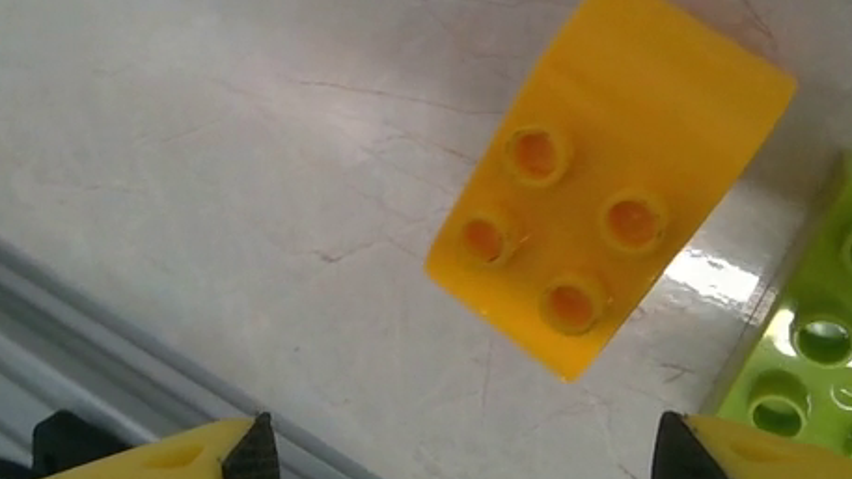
Q: To back away from the yellow brick near (x=610, y=177), should the gripper move toward the right or left side of the image?
A: left
Q: If the goal is to get the yellow brick near (x=610, y=177) nearer the photo's vertical midline, should I tap its left or right side?
A: right
